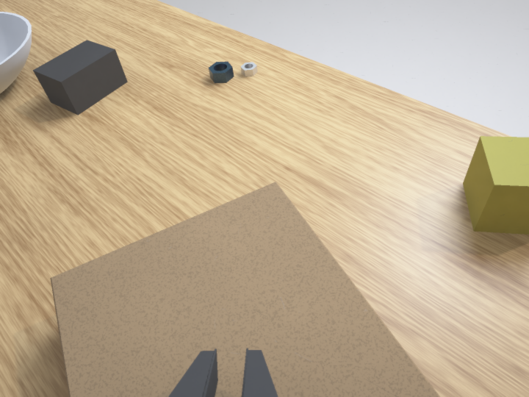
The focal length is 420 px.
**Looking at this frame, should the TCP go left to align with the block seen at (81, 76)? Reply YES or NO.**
YES

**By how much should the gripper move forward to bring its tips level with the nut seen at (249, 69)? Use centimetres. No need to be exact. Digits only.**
25

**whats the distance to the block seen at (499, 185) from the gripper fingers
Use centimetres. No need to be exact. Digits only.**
16

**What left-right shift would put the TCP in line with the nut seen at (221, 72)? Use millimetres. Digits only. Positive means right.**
-28

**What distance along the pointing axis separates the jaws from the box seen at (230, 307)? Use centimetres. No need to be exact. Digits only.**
3

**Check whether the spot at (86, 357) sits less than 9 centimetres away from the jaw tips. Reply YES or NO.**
YES

